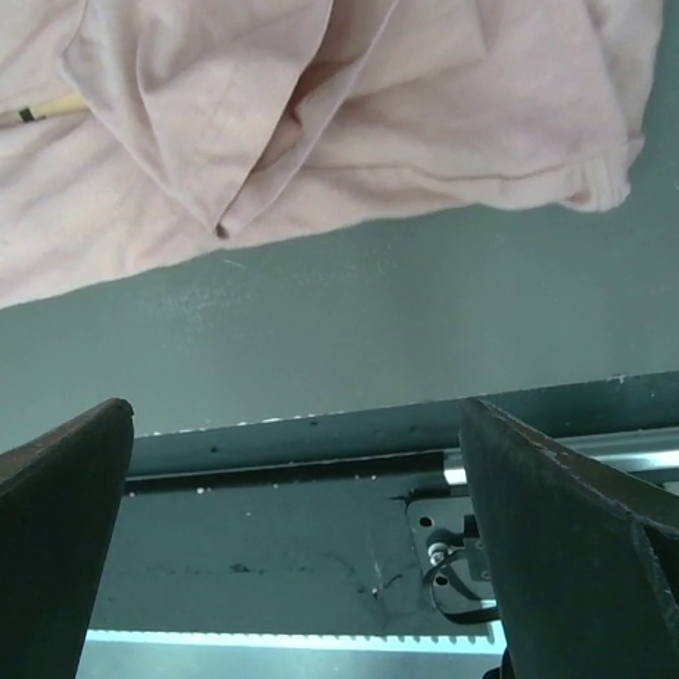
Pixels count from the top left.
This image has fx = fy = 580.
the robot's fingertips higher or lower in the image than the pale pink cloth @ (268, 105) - Lower.
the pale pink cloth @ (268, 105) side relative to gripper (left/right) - Left.
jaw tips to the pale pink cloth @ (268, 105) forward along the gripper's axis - 13 centimeters.
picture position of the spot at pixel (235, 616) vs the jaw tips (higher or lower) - Lower.
